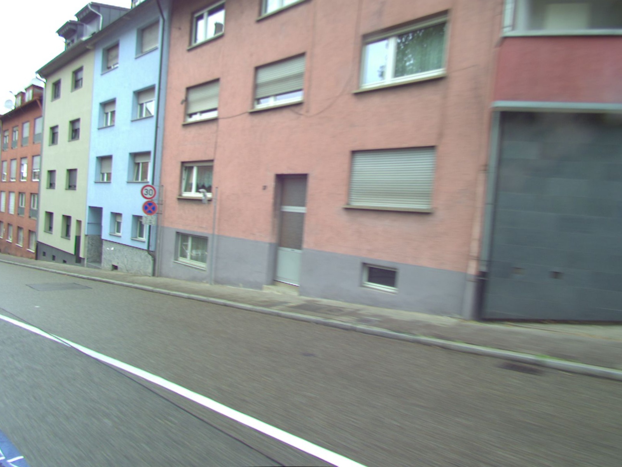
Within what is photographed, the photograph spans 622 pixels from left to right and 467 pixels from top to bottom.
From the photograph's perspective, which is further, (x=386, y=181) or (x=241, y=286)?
(x=241, y=286)

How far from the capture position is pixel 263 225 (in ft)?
37.8

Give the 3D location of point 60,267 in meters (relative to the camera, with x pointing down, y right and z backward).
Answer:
(1.82, -13.85, -20.78)

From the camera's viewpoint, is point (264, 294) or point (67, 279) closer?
point (264, 294)

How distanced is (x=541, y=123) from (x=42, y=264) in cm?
2607

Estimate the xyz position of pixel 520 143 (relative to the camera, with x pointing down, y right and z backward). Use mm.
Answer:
(-1577, 3777, -7215)

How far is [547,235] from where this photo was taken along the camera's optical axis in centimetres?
721

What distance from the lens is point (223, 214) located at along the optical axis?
42.1ft

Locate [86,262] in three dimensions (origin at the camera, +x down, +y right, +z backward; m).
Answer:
(1.51, -12.21, -20.49)

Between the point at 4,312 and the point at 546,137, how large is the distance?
35.5 feet

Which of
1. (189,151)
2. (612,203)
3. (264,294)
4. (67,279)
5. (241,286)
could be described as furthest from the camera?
(67,279)

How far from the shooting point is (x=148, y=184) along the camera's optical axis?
49.3 ft

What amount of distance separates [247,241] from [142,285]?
4124mm

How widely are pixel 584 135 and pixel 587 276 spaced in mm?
2370

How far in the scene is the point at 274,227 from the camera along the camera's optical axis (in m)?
11.4

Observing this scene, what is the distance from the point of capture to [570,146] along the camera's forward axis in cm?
707

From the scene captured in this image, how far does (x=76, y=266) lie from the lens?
2128 cm

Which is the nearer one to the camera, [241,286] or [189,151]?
[241,286]

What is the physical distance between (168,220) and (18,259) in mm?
20627

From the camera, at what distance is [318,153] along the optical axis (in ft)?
33.6

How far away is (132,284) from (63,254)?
13241 millimetres

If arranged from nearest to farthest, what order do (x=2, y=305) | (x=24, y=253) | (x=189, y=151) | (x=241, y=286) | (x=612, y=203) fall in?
(x=612, y=203) → (x=2, y=305) → (x=241, y=286) → (x=189, y=151) → (x=24, y=253)

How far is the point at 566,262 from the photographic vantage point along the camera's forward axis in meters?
7.08
